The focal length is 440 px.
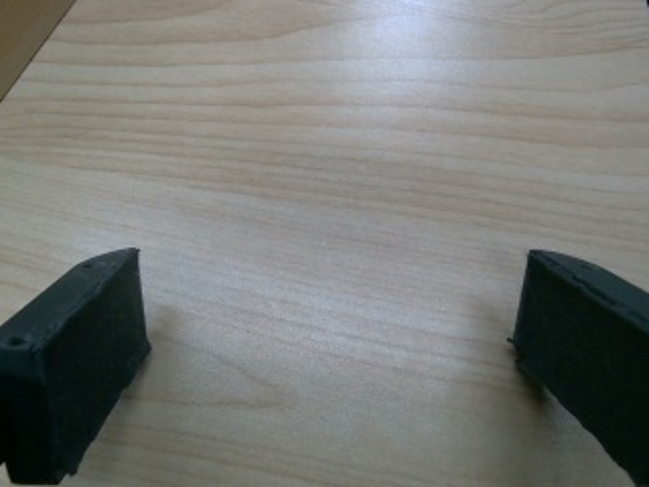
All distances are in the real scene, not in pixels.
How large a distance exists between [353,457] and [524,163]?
3.62 inches

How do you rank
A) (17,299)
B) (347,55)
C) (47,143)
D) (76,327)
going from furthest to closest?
(347,55), (47,143), (17,299), (76,327)

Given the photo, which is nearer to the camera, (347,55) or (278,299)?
(278,299)

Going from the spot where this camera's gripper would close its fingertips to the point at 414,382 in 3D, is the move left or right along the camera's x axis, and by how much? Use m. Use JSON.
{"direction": "right", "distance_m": 0.019}

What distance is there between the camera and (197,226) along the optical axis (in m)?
0.11

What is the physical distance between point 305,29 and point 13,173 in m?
0.10

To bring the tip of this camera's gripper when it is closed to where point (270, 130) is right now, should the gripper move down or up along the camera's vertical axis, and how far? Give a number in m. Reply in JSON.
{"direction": "up", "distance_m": 0.040}

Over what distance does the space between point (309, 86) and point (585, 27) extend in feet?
0.33

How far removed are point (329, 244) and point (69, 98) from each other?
3.70 inches

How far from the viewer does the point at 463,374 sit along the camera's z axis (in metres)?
0.10

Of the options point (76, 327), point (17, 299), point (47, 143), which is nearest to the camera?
point (76, 327)

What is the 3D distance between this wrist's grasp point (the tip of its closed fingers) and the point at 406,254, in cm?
2.0

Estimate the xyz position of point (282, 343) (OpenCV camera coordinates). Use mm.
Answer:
(-10, 23, 100)

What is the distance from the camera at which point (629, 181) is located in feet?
0.42

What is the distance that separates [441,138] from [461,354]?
63 millimetres

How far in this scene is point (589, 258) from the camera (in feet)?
0.38

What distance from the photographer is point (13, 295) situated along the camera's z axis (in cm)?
10.0

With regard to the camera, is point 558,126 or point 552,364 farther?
point 558,126

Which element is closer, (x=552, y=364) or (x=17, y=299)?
(x=552, y=364)

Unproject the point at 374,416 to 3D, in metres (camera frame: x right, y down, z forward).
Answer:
(0.010, 0.037, 0.094)

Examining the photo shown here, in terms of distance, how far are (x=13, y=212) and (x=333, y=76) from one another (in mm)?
102

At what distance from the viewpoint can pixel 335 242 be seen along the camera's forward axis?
113 millimetres

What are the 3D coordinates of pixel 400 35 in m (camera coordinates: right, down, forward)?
(0.026, -0.071, 0.153)

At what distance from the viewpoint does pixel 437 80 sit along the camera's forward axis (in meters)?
0.14

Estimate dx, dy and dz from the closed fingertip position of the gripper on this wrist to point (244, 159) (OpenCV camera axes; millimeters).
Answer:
(-24, -30, 12)

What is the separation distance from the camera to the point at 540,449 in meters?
0.09

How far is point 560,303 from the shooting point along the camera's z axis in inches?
3.03
